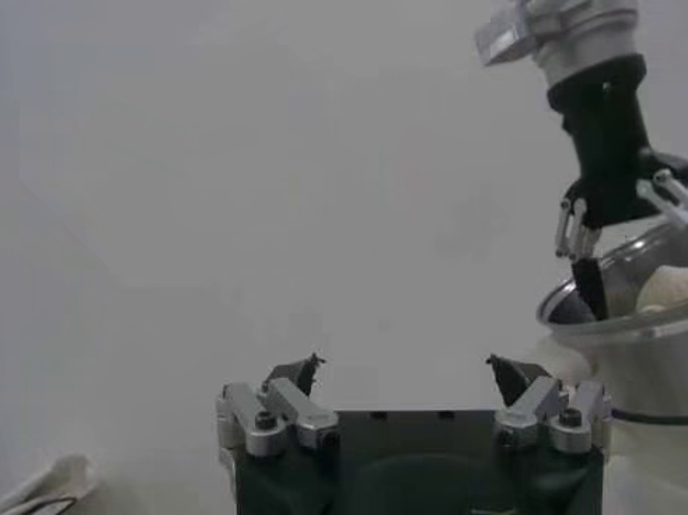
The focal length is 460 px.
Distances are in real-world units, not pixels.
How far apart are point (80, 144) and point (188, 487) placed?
0.48 m

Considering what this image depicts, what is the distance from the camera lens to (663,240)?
1.438ft

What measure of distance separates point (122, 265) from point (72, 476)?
0.28 meters

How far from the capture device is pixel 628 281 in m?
0.43

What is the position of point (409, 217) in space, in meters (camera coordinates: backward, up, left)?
(-0.582, 0.051, -0.085)

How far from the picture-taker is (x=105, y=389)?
65.1 centimetres

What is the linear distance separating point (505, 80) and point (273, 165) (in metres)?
0.31

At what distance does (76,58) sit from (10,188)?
0.638ft

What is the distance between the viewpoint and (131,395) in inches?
25.44

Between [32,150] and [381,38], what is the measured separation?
0.48 m

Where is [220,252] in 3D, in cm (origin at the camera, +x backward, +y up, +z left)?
(-61.6, 0.6, 15.9)

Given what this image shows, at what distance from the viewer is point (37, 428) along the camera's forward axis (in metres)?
0.67

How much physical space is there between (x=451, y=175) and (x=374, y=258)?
0.14m

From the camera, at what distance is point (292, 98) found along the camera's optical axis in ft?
1.93

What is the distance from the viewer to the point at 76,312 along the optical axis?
0.65 meters

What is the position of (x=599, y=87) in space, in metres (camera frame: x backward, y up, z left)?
(-0.304, 0.118, -0.176)

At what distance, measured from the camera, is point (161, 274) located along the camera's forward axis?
0.63m

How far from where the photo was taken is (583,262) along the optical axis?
347 mm
